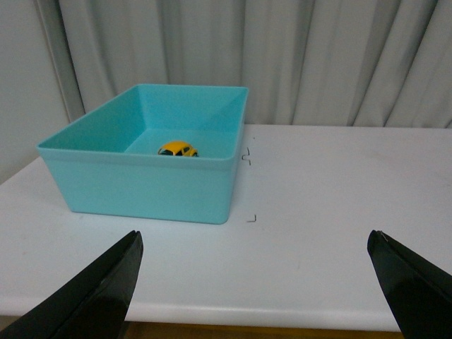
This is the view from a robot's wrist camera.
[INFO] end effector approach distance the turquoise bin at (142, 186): 22.2 cm
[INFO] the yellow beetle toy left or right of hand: Left
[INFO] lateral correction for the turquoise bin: Left
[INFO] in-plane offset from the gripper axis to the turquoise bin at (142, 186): 11.3 cm left, then 12.2 cm down
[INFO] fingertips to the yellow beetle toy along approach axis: 37.5 cm
